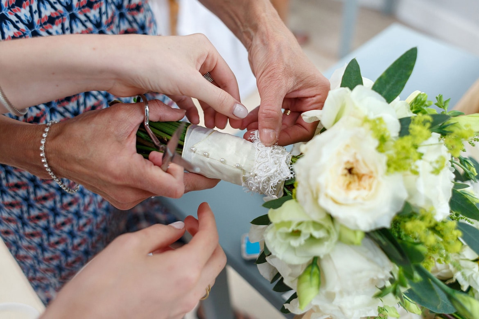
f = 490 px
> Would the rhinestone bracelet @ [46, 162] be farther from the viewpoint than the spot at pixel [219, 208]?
no
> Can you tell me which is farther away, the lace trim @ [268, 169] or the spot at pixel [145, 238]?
That's the lace trim @ [268, 169].
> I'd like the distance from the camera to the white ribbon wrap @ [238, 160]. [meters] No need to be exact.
Somewhere near 0.50 meters.
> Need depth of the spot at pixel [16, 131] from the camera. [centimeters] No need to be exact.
The camera is 50 centimeters from the spot at pixel [16, 131].
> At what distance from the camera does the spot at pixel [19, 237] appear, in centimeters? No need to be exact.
Roughly 60 centimeters.
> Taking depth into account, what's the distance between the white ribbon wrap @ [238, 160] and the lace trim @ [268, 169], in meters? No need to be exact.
Best guess: 0.04 meters.
